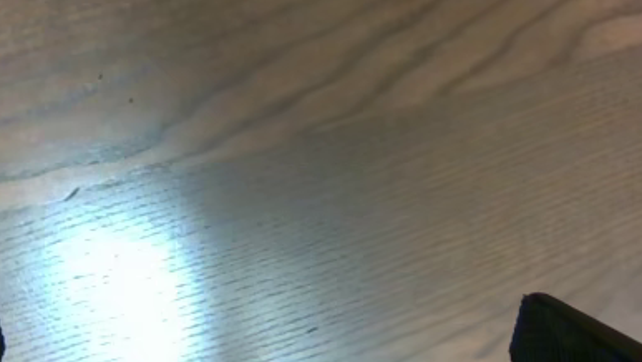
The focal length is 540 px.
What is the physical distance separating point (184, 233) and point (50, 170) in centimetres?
7.8

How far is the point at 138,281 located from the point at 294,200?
9.8 centimetres

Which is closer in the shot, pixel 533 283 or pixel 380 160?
pixel 380 160

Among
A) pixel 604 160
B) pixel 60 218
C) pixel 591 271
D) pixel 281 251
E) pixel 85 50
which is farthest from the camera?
pixel 591 271

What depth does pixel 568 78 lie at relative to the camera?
312 millimetres

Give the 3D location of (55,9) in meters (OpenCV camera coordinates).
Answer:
(-0.125, -0.081, 0.234)

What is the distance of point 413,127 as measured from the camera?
0.986ft

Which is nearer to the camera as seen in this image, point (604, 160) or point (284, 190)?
point (284, 190)

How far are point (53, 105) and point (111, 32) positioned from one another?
4.7 centimetres

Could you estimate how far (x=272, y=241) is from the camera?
1.004 feet

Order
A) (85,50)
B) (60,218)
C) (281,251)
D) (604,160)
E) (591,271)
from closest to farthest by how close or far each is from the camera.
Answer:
(85,50)
(60,218)
(281,251)
(604,160)
(591,271)

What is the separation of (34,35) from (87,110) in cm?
4.3

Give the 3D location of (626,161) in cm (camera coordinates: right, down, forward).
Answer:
(17.8, -1.2, 34.1)

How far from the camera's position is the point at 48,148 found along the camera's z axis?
25.7 cm

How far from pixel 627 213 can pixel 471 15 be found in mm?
167

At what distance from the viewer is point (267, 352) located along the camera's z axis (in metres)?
0.333

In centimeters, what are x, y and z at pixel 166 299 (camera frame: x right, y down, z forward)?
(-8.9, 6.8, 30.4)

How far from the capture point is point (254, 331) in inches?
12.81

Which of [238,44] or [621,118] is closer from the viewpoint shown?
[238,44]

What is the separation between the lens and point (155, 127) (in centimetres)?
26.6

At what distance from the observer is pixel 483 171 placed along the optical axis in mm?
321

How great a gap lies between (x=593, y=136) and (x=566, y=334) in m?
0.274

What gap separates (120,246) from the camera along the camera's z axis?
0.286 m
